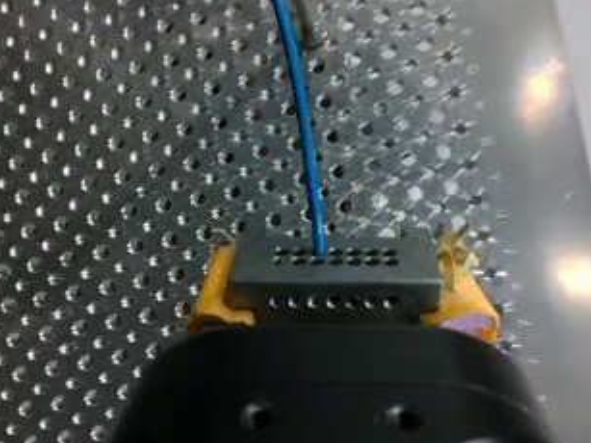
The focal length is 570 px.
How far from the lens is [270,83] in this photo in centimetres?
32.5

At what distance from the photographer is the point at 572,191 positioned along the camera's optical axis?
30.1 cm

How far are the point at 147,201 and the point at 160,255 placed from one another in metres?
0.031

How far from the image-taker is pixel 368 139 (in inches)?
12.48

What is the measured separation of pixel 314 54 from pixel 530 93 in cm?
12.0

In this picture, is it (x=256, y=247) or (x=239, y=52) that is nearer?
(x=256, y=247)

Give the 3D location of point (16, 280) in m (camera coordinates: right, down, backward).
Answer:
(-0.159, 0.034, -0.342)

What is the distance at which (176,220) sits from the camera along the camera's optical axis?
0.331m

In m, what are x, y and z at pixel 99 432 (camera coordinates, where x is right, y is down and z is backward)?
(-0.110, 0.119, -0.332)

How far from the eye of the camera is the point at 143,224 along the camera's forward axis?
0.333 meters

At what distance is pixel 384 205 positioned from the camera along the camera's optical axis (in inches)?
12.39

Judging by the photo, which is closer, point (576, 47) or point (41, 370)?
point (576, 47)

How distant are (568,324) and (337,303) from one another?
231mm

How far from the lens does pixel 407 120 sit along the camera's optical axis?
1.036ft

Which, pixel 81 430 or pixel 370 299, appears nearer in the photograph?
pixel 370 299

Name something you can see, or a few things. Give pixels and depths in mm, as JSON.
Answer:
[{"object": "connector", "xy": [335, 278], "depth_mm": 114}]

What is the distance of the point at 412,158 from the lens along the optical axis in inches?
12.34

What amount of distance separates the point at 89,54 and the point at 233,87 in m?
0.086
